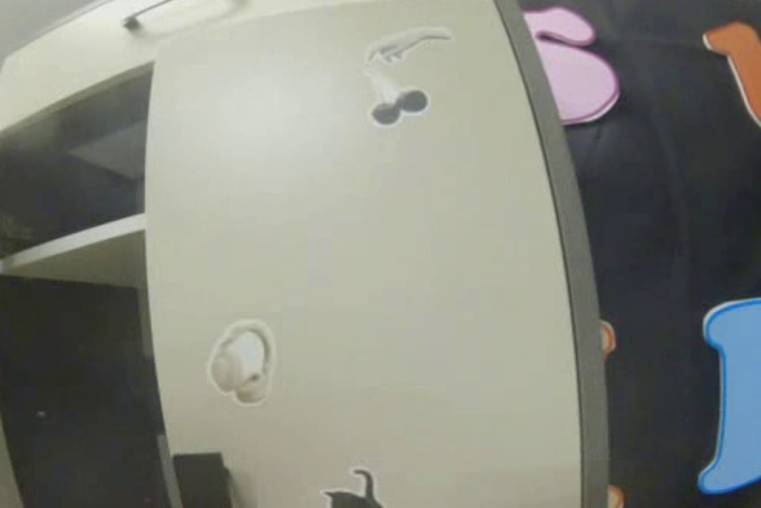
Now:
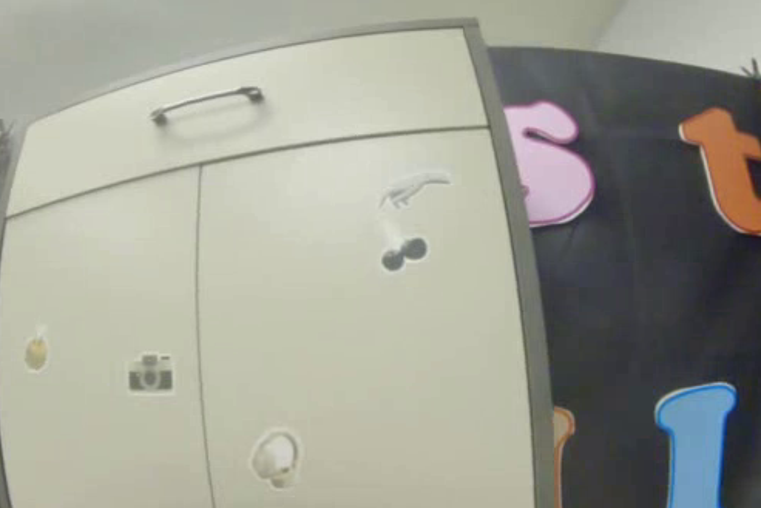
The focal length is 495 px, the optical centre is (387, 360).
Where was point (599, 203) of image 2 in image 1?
[625, 103]
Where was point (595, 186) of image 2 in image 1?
[619, 86]
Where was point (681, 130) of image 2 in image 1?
[706, 39]
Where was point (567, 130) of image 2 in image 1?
[584, 33]
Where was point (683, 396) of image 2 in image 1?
[732, 309]
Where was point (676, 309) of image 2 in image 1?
[719, 217]
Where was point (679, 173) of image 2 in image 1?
[708, 80]
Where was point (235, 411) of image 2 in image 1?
[206, 309]
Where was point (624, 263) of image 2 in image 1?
[658, 166]
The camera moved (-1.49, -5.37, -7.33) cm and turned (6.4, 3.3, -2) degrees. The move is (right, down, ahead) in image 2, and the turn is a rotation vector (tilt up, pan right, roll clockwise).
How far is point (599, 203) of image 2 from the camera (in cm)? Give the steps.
In image 1: (625, 103)
Lens distortion: too large to triangulate
Depth by eye: about 68.2 cm
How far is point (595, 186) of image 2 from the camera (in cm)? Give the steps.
In image 1: (619, 86)
Lens distortion: too large to triangulate
Depth by eye: about 68.5 cm
